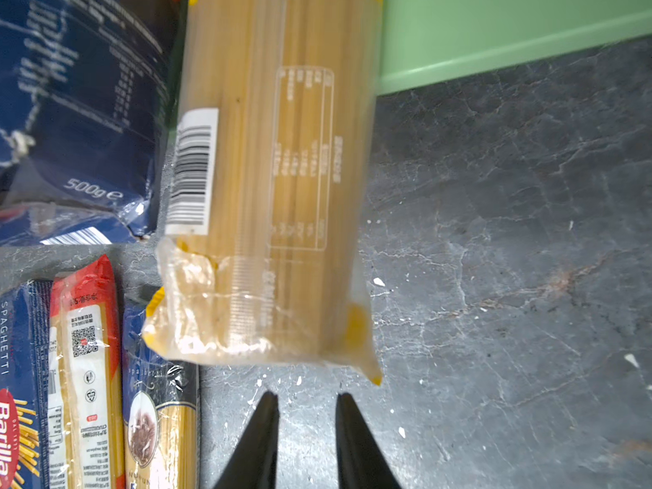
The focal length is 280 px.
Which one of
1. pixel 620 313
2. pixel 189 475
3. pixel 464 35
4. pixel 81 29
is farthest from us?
pixel 189 475

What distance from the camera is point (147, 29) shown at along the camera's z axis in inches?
3.88

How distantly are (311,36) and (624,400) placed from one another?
0.268 meters

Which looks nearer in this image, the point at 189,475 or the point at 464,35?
the point at 464,35

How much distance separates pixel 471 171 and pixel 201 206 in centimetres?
20.7

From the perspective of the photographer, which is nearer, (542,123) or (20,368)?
(542,123)

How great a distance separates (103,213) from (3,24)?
0.058 metres

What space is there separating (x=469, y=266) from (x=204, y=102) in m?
0.202

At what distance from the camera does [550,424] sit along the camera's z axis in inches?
7.82

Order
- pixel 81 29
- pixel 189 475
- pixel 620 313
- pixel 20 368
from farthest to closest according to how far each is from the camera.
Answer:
pixel 20 368 > pixel 189 475 > pixel 620 313 > pixel 81 29

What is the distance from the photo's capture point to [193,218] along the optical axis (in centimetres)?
8.6

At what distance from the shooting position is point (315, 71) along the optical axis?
8.9 cm

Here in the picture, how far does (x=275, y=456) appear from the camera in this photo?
0.270ft

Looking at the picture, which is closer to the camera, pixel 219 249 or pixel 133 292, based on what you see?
pixel 219 249

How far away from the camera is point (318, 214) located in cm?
8.7

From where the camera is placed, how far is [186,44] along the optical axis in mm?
100

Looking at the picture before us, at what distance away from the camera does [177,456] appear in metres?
0.223

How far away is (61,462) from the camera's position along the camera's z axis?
0.787ft

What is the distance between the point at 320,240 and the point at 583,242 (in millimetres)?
213

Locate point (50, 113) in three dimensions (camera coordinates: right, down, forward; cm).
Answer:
(-7.8, -3.5, 7.4)

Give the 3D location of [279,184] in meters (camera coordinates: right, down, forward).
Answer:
(-0.015, -0.017, 0.086)

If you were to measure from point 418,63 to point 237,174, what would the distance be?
8.2cm

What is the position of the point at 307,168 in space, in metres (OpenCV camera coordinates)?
(-0.006, -0.022, 0.087)
